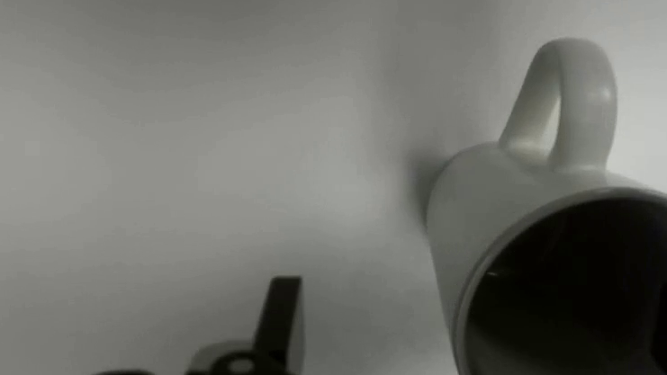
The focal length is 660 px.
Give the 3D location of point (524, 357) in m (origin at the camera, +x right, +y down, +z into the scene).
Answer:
(0.066, 0.059, 0.222)

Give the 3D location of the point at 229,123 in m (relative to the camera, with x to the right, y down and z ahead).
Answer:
(-0.045, -0.028, 0.292)

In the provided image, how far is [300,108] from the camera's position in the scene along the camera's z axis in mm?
290

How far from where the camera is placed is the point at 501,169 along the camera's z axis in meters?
0.223

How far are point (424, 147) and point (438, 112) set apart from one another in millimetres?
16

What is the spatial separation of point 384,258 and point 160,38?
0.138 meters

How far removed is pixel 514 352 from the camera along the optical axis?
0.225 m

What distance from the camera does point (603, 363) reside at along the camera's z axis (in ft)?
0.714

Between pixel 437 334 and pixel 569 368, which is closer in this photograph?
pixel 569 368

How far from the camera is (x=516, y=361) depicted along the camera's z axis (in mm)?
218

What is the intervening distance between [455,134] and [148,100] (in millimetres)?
134

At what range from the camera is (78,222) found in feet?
0.998

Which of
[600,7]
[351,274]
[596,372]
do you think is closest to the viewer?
[596,372]

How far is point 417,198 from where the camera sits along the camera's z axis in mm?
299

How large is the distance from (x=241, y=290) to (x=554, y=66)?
0.586ft

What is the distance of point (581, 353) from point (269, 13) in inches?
7.15

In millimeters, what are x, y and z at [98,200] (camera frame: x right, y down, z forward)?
(-105, 6, 301)

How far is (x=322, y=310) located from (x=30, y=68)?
166 millimetres

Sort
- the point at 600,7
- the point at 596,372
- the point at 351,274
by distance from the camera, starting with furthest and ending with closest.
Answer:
1. the point at 351,274
2. the point at 600,7
3. the point at 596,372

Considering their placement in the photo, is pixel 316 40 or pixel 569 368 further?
pixel 316 40

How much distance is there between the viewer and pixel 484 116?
0.290m

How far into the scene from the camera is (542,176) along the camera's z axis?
7.59 inches
